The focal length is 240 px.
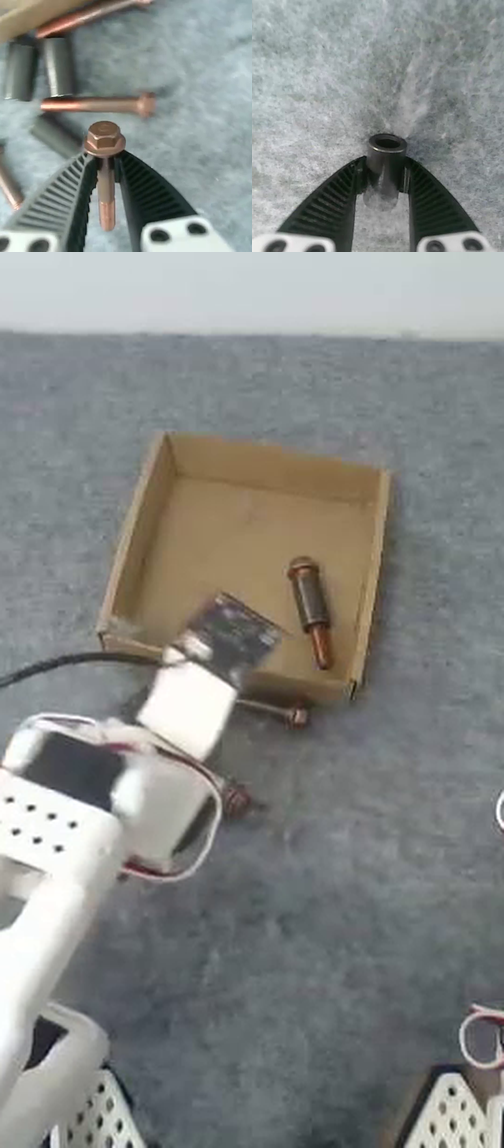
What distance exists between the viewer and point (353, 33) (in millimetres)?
104

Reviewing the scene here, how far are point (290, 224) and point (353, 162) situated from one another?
0.155 ft

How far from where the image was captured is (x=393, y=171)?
0.361ft

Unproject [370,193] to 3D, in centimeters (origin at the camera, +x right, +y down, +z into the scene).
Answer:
(-0.3, 3.3, 11.8)

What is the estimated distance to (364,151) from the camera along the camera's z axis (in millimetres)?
128

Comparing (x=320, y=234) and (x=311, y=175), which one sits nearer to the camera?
(x=320, y=234)

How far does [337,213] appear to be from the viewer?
0.092m

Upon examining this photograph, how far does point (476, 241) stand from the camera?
73 millimetres

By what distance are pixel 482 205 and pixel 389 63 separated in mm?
96

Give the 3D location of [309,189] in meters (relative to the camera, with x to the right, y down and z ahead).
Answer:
(-0.039, 0.037, 0.141)

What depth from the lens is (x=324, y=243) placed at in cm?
7.4

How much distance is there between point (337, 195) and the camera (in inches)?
3.93

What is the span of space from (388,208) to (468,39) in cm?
8.8

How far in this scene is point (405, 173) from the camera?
115 mm

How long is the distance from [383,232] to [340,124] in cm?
7.6

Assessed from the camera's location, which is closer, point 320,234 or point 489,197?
point 320,234

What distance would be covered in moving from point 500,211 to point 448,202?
0.062 meters

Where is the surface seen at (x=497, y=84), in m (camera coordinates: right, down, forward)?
(0.054, -0.019, 0.105)

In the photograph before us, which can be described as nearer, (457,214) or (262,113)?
(457,214)

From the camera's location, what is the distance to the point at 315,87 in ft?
0.380
